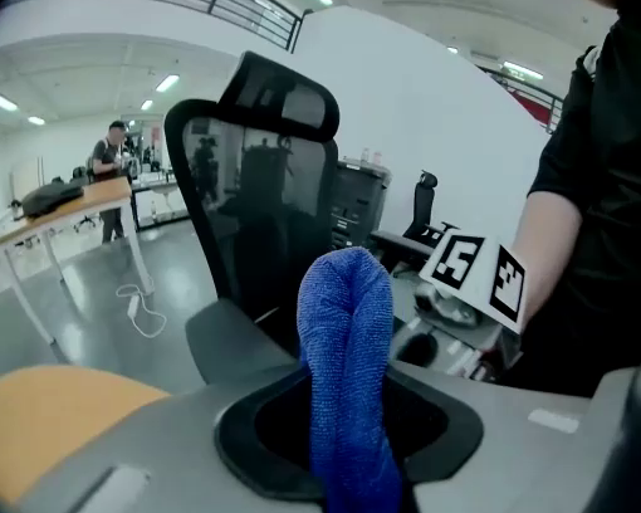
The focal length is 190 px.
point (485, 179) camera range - 1589 mm
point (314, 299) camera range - 100 mm
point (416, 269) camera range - 2028 mm
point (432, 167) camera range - 1897 mm
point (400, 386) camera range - 70 mm
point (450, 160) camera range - 1759 mm
